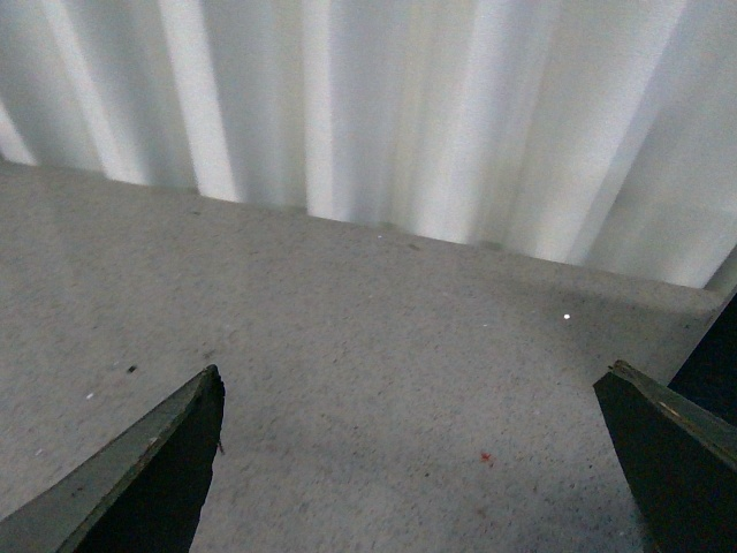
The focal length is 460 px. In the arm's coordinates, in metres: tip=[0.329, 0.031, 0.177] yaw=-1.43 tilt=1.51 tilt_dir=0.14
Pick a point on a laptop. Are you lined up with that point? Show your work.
Laptop: at (714, 369)
Where the gripper would land if lowered straight down: below the picture
Gap right in the picture ≈ 0.238 m
Gap up in the picture ≈ 0.154 m
Picture right, in the arm's axes = (cos(yaw), sin(yaw)) = (cos(-1.43), sin(-1.43)) = (0.140, -0.990)
Picture up, in the arm's axes = (-sin(yaw), cos(yaw)) = (0.990, 0.140)
Move = gap right · picture right + gap up · picture up = 0.238 · (0.140, -0.990) + 0.154 · (0.990, 0.140) = (0.186, -0.214) m
Target = tip + move = (0.329, 0.031) + (0.186, -0.214) = (0.515, -0.183) m
Distance to move = √(0.186² + (-0.214)²) = 0.284 m
Lined up (within 0.02 m)? 0.284 ≥ 0.02, so no
